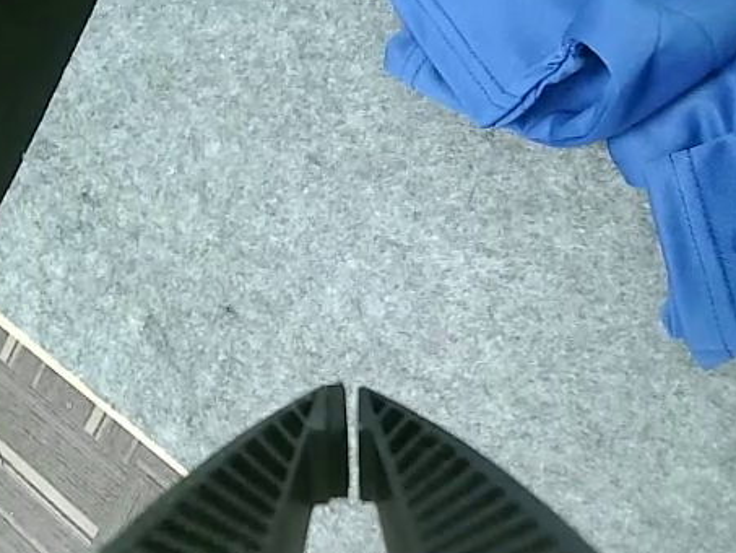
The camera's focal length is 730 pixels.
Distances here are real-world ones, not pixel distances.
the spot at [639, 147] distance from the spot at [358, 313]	5 inches
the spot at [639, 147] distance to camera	11 inches
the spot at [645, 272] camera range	11 inches
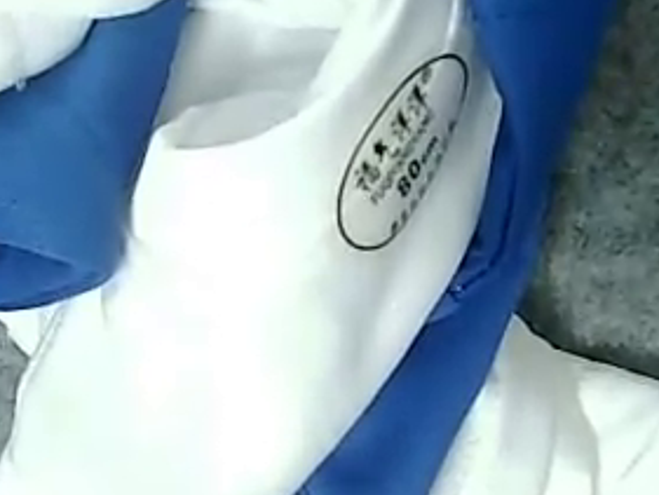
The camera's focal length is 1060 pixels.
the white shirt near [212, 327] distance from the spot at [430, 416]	2 inches
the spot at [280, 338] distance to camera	7 inches
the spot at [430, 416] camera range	8 inches
